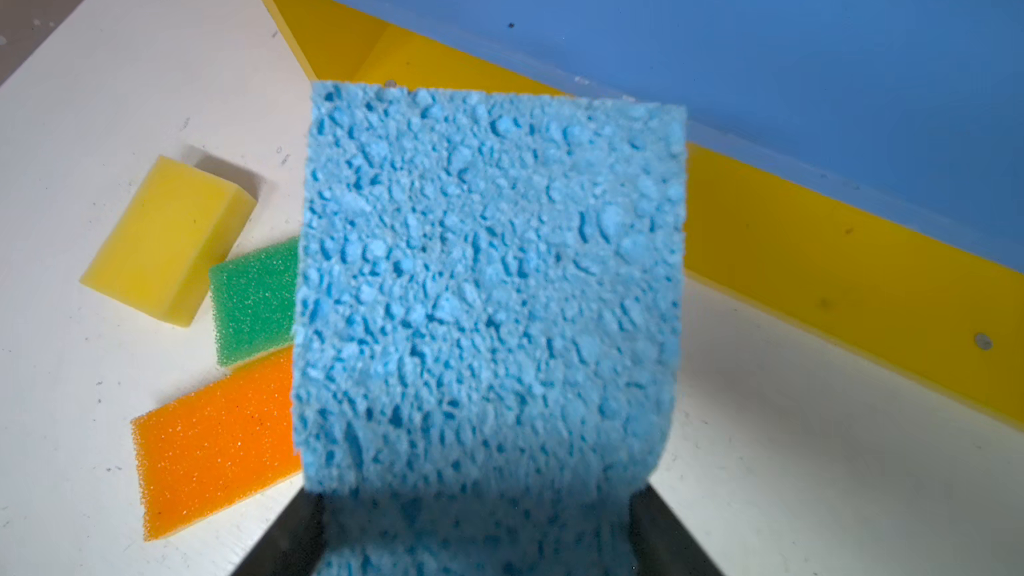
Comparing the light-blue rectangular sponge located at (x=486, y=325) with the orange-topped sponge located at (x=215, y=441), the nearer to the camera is the light-blue rectangular sponge.
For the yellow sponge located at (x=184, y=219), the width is 7 cm.
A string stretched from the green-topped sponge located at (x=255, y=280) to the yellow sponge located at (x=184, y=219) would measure 7 cm.
